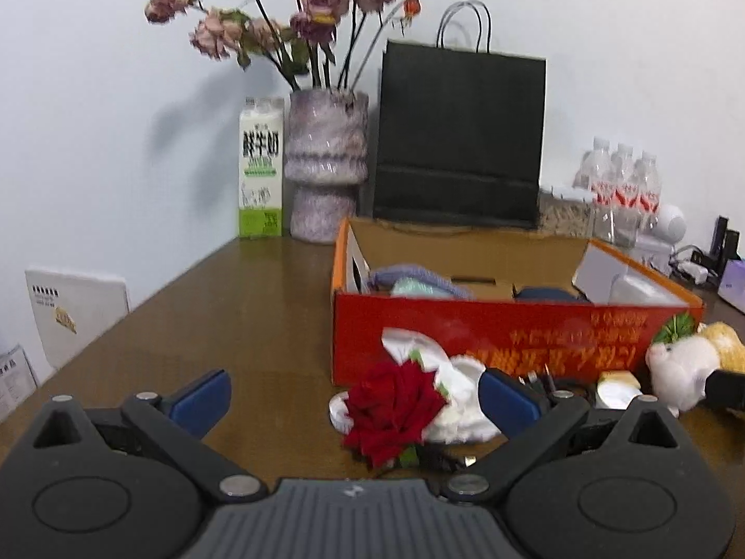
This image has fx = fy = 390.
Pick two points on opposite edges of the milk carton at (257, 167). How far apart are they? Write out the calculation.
Real size ≈ 7.3 cm
Edge pixels: (239, 167), (283, 168)
Size in pixels = √((283 − 239)² + (168 − 167)²) = 44 px
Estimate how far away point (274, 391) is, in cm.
25.9
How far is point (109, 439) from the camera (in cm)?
8.1
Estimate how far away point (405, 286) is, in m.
0.297
